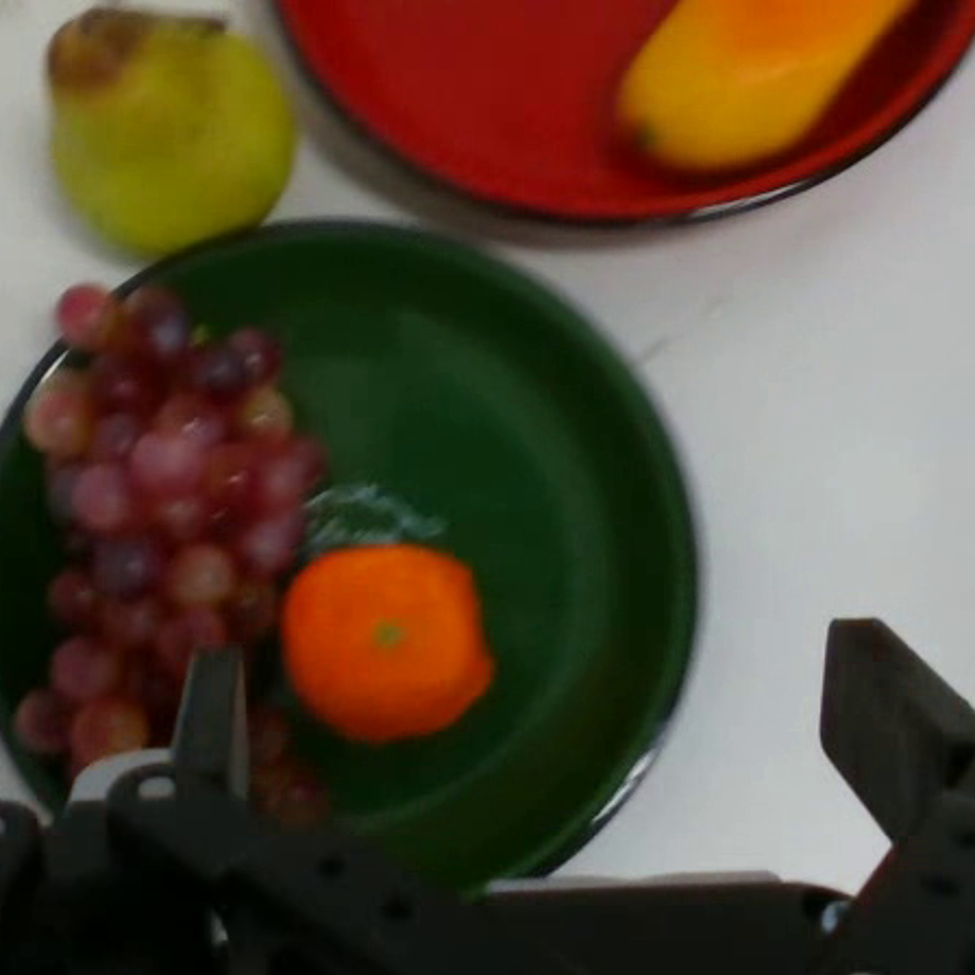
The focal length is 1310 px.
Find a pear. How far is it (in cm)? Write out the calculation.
Location: (166, 129)
Opposite edges: (51, 133), (297, 133)
Apparent span = 297 - 51 = 246 px
Real span ≈ 7.7 cm
Distance from the camera = focal length * real span / apparent span = 1310 * 7.7 / 246 = 41.0 cm
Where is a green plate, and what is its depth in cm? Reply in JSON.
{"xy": [556, 477], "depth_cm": 40.8}
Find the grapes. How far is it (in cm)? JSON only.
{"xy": [162, 521], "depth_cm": 37.5}
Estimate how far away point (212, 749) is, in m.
0.148
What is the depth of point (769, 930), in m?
0.110
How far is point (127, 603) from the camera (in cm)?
37.5
